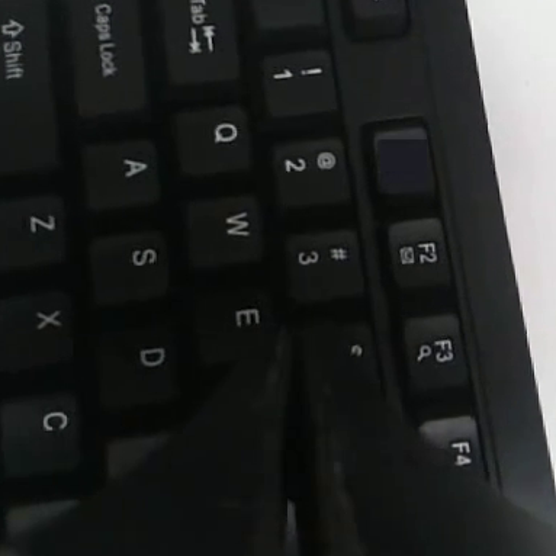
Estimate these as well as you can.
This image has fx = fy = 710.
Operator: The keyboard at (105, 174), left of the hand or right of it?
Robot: Left.
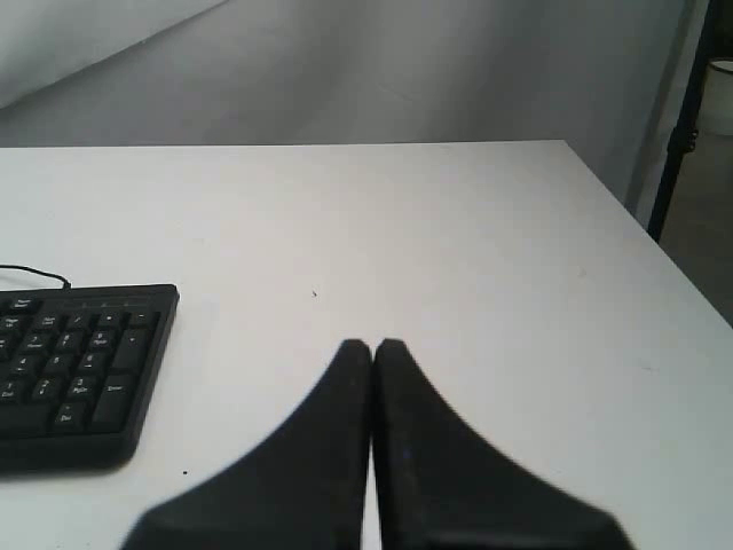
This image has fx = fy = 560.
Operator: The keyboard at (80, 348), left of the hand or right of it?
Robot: Left.
